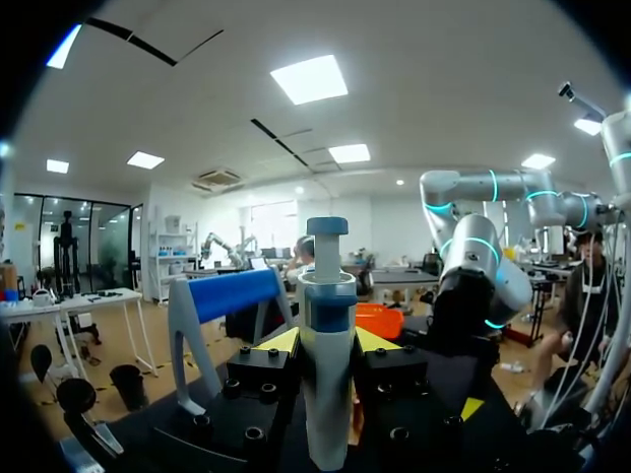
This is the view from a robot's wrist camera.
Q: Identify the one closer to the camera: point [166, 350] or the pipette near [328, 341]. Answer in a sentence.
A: When point [166, 350] and the pipette near [328, 341] are compared by distance to the camera, the closer is the pipette near [328, 341].
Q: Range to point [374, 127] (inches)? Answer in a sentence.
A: The z-distance from the camera to point [374, 127] is 99.9 inches.
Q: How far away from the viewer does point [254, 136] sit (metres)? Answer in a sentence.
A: From the viewpoint of this photo, point [254, 136] is 2.702 metres away.
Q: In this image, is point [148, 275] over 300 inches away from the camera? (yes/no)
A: no
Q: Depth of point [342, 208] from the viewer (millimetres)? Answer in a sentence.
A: The camera sees point [342, 208] at a depth of 5510 millimetres.
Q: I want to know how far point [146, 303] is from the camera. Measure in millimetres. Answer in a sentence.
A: Looking through the camera, point [146, 303] is about 3269 millimetres away.
